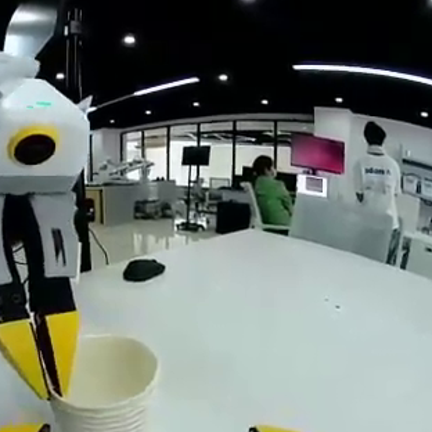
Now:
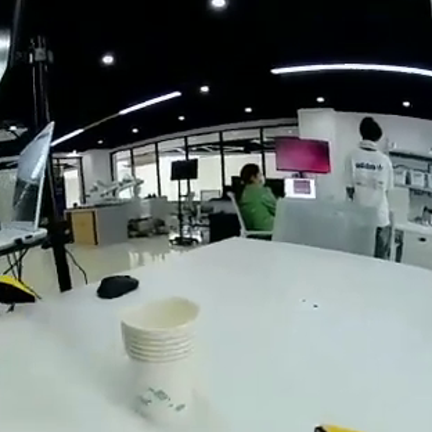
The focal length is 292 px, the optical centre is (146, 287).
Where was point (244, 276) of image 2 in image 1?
[266, 270]
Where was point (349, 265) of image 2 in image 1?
[366, 270]
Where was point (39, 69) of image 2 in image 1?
[73, 42]
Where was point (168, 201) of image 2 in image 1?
[176, 185]
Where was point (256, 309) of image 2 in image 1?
[282, 305]
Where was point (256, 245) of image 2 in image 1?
[275, 240]
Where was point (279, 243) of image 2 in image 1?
[296, 239]
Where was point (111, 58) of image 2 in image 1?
[132, 40]
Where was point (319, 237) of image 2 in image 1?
[334, 238]
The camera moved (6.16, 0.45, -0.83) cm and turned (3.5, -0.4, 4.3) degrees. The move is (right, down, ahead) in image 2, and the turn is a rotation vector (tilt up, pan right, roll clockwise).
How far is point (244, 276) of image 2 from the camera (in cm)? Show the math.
Match in image 1: (266, 270)
Lens distortion: too large to triangulate
Depth by eye ~ 71.6 cm
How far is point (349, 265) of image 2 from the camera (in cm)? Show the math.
Match in image 1: (366, 270)
Lens distortion: too large to triangulate
Depth by eye ~ 75.6 cm
